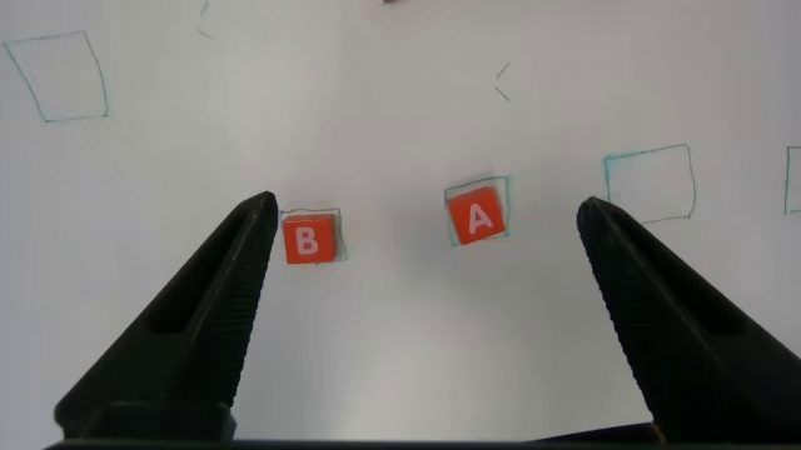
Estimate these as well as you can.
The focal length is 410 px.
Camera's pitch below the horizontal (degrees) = 77
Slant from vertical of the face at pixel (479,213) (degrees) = 89
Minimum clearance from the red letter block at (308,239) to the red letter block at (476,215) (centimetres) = 7.3
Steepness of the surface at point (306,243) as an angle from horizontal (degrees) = 1
